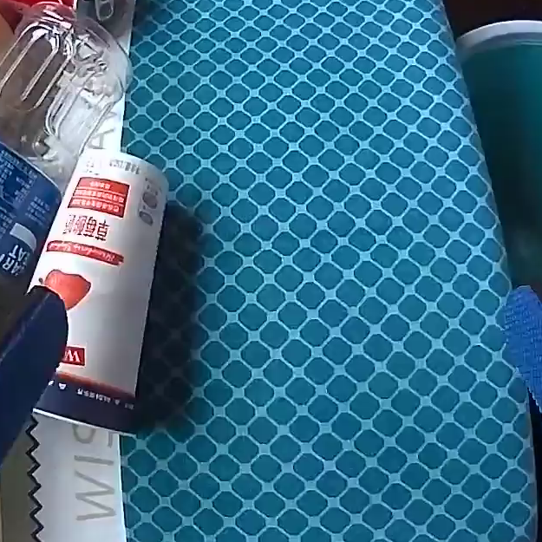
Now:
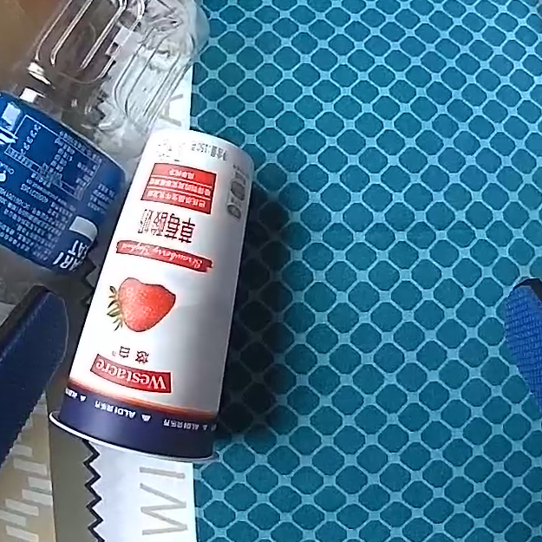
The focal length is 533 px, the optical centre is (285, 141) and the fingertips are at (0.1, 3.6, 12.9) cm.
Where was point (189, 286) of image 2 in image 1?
[103, 276]
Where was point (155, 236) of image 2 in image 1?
[76, 235]
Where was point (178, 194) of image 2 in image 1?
[96, 201]
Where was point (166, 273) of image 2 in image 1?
[84, 265]
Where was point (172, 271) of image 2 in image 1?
[88, 264]
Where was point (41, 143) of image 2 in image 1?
out of view
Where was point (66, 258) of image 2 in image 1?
[7, 260]
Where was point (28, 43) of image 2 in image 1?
out of view
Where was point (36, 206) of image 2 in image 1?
out of view
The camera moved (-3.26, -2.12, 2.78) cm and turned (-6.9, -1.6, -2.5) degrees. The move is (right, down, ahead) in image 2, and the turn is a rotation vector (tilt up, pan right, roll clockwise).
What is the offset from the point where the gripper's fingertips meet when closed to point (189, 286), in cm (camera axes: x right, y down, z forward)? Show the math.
Same point in image 1: (103, 276)
Lens distortion: noticeable, but triangulation still works here
Corrected for the turn = (103, 276) rotated by (6.9, 1.6, 2.5) degrees = (119, 201)
Disparity in y = 201 - 286 = -85 px
Pixels from centre = 201 - 141 = 60 px
Depth = (focal length × move down - pixels from centre × move ahead) / disparity = (533 × (-2.12) - 60 × 2.78) / (-85) = (-1129.96 - 166.8) / (-85) = -1296.76 / (-85) = 15.3 cm
Right of the camera ≈ -2.9 cm
Down from the camera ≈ 4.3 cm
From the fingertips = (right, down, depth) - fingertips = (-2.9, 4.3, 15.3) - (0.1, 3.6, 12.9) = (-3.0, 0.7, 2.4) cm
Would the fingertips close on that exact spot? no
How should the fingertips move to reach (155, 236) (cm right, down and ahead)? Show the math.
Same point in image 1: (76, 235)
Lens distortion: noticeable, but triangulation still works here
Corrected for the turn = (76, 235) rotated by (6.9, 1.6, 2.5) degrees = (93, 161)
Disparity in y = 161 - 236 = -75 px
Pixels from centre = 161 - 141 = 20 px
Depth = (focal length × move down - pixels from centre × move ahead) / disparity = (533 × (-2.12) - 20 × 2.78) / (-75) = (-1129.96 - 55.6) / (-75) = -1185.56 / (-75) = 15.8 cm
Right of the camera = (x - centre x) × depth / focal length = (155 - 285) × 15.8 / 533 = -3.9 cm
Down from the camera = (y - centre y) × depth / focal length = (236 - 141) × 15.8 / 533 = 2.8 cm
From the fingertips = (right, down, depth) - fingertips = (-3.9, 2.8, 15.8) - (0.1, 3.6, 12.9) = (-4.0, -0.8, 2.9) cm
Would the fingertips close on that exact spot? no
